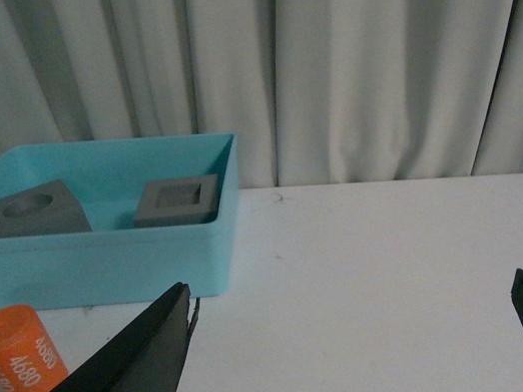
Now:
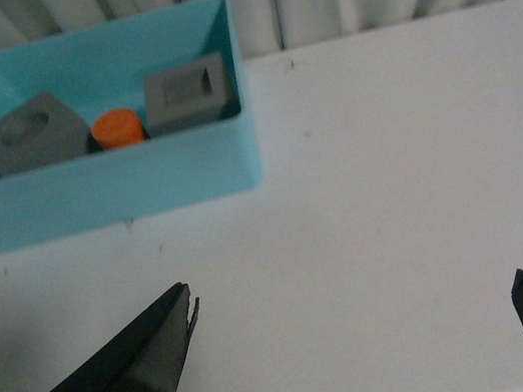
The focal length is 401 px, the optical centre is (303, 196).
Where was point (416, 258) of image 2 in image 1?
[356, 389]
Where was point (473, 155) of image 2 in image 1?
[428, 300]
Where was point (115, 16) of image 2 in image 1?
[141, 136]
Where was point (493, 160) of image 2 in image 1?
[446, 308]
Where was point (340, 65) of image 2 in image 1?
[322, 206]
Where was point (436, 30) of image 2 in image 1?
[411, 191]
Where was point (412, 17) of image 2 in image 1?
[393, 179]
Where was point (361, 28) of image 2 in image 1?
[347, 180]
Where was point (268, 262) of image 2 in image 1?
[209, 369]
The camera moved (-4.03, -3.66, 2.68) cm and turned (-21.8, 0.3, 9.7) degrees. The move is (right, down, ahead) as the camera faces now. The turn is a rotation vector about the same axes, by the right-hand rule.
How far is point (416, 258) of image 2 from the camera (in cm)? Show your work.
Same point in image 1: (356, 389)
Lens distortion: small
Corrected for the turn = (356, 389) rotated by (21.8, -0.3, -9.7) degrees = (366, 214)
Shift in x = 366 − 416 = -50 px
Pixels from centre = 366 − 303 = 63 px
Depth = (focal length × move right − pixels from centre × move ahead) / shift = (401 × (-4.03) − 63 × 2.68) / (-50) = (-1616.03 − 168.84) / (-50) = -1784.87 / (-50) = 35.7 cm
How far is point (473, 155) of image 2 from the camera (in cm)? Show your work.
Same point in image 1: (428, 300)
Lens distortion: small
Corrected for the turn = (428, 300) rotated by (21.8, -0.3, -9.7) degrees = (426, 124)
Shift in x = 426 − 473 = -47 px
Pixels from centre = 426 − 303 = 123 px
Depth = (focal length × move right − pixels from centre × move ahead) / shift = (401 × (-4.03) − 123 × 2.68) / (-47) = (-1616.03 − 329.64) / (-47) = -1945.67 / (-47) = 41.4 cm
